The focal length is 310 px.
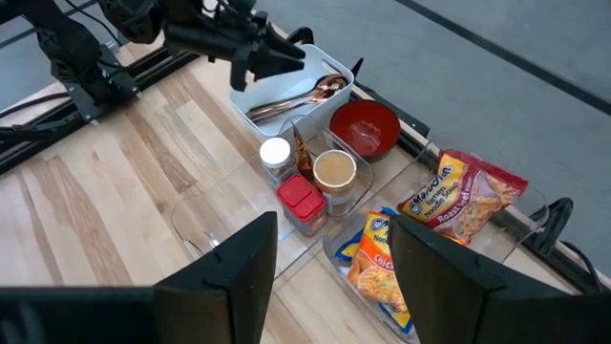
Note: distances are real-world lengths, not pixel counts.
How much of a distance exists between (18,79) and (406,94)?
8.289 feet

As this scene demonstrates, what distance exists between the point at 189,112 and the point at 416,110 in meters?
1.334

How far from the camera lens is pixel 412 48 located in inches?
74.79

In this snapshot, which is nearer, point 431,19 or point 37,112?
point 37,112

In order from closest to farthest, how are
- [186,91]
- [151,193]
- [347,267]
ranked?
1. [347,267]
2. [151,193]
3. [186,91]

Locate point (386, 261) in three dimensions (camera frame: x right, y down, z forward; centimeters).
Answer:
(10.1, 11.0, 38.9)

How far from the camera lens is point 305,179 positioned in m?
0.487

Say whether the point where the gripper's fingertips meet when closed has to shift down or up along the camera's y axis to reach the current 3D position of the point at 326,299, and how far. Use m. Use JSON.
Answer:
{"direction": "down", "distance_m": 0.165}

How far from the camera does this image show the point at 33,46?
2241mm

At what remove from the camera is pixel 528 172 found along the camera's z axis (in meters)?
1.427

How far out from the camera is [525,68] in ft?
5.684

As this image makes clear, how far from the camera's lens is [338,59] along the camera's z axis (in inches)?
75.48

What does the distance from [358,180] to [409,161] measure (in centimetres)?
13.9

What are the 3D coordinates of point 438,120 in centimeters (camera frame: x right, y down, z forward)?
(69.3, -27.5, 161.7)

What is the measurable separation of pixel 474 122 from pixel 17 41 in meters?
3.176

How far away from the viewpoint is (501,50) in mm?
1817

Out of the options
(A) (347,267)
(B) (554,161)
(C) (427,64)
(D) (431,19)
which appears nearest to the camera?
(A) (347,267)

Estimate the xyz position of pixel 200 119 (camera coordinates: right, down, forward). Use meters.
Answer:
(-0.216, -0.110, 0.639)

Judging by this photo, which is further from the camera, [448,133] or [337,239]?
[448,133]

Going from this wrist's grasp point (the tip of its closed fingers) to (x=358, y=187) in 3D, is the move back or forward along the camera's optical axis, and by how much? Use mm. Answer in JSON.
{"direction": "forward", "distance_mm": 354}

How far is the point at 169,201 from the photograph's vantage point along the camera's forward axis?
1.821ft

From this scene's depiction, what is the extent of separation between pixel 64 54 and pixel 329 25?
181.9cm

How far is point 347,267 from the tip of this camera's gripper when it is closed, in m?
0.356

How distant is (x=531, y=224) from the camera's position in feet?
1.439

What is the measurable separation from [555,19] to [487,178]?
7.095 ft

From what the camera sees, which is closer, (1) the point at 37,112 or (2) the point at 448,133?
(1) the point at 37,112

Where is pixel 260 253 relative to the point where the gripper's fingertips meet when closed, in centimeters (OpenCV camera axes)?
(-2.2, 0.2, -2.9)
